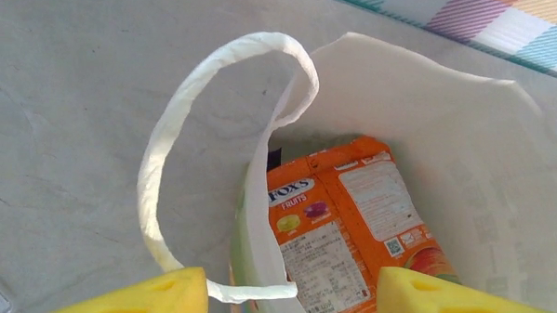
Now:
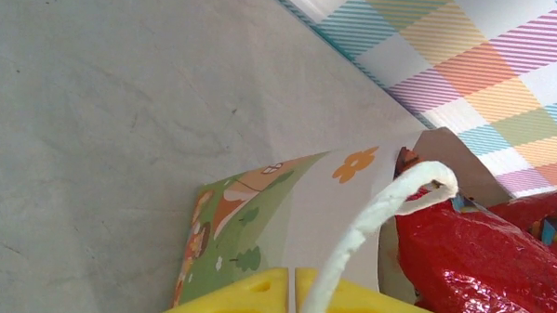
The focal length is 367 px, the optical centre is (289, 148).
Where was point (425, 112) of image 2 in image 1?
[476, 37]
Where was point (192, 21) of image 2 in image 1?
[209, 26]
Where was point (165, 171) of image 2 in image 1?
[214, 158]
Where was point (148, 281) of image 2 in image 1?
[220, 250]
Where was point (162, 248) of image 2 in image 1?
[226, 221]
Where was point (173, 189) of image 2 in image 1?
[225, 171]
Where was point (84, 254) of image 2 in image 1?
[164, 235]
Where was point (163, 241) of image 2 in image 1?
[225, 215]
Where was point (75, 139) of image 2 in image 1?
[138, 149]
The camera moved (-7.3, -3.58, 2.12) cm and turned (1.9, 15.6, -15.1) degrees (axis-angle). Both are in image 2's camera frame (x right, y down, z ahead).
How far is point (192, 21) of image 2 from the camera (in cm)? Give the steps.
Same point in image 1: (209, 26)
Lens distortion: small
Without the rotation = (209, 26) rotated by (-1.9, -15.6, 15.1) degrees = (135, -3)
Disparity in x = 135 − 192 = -57 px
Pixels from centre = 135 − 289 = -154 px
Depth = (focal length × move right − pixels from centre × move ahead) ÷ disparity = (367 × (-7.3) − (-154) × 2.12) ÷ (-57) = (-2679.1 − (-326.48)) ÷ (-57) = -2352.62 ÷ (-57) = 41.3 cm
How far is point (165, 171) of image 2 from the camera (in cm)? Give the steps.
Same point in image 1: (214, 158)
Lens distortion: small
Without the rotation = (214, 158) rotated by (-1.9, -15.6, 15.1) degrees = (100, 136)
Disparity in x = 100 − 165 = -65 px
Pixels from centre = 100 − 289 = -189 px
Depth = (focal length × move right − pixels from centre × move ahead) ÷ disparity = (367 × (-7.3) − (-189) × 2.12) ÷ (-65) = (-2679.1 − (-400.68)) ÷ (-65) = -2278.42 ÷ (-65) = 35.1 cm
